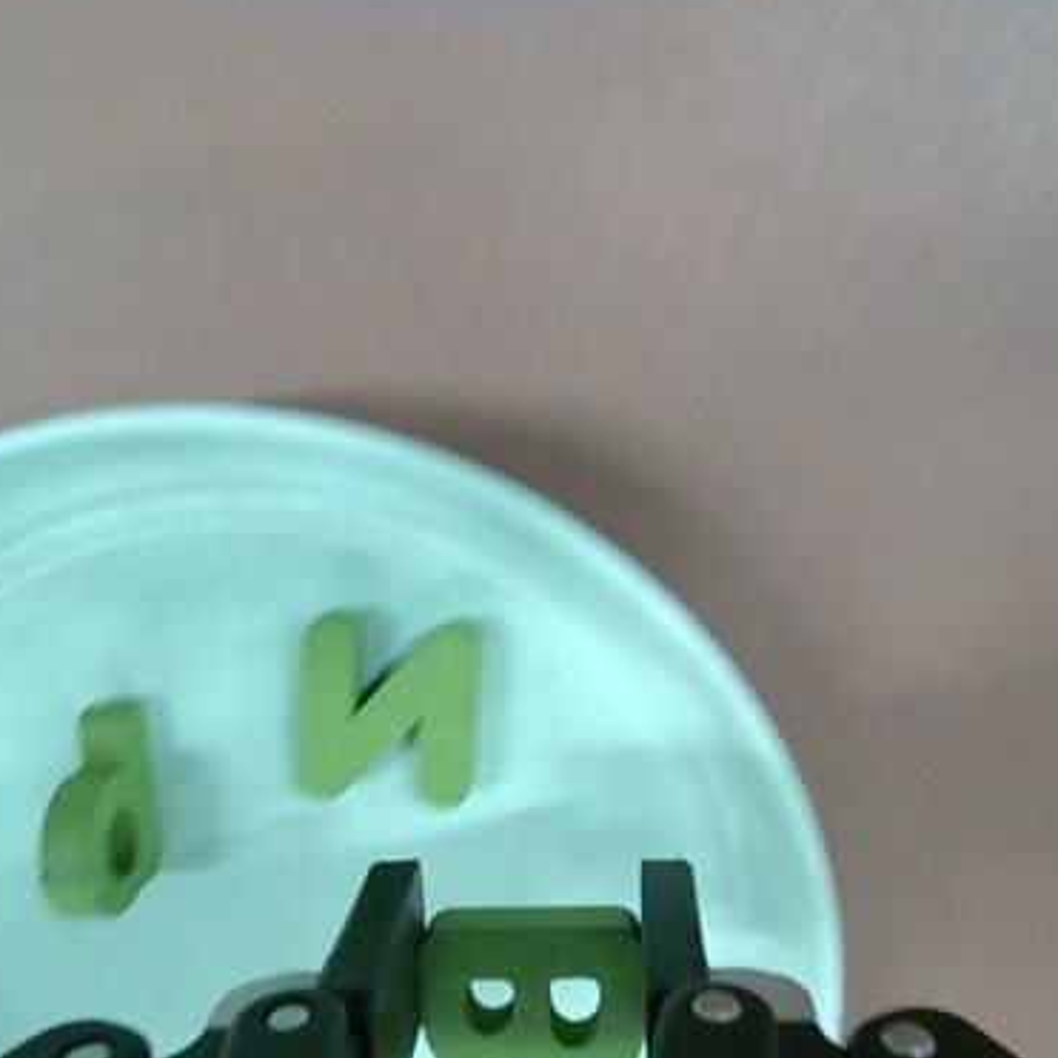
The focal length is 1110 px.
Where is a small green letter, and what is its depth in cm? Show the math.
Location: (429, 694)
Opposite edges: (301, 703), (475, 715)
Span in pixels = √((475 − 301)² + (715 − 703)²) = 174 px
Physical span ≈ 2.9 cm
Distance = focal length × physical span ÷ span in pixels = 1110 × 2.9 ÷ 174 = 18.5 cm
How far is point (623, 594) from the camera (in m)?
0.17
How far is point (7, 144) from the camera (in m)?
0.18
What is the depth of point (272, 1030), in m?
0.11
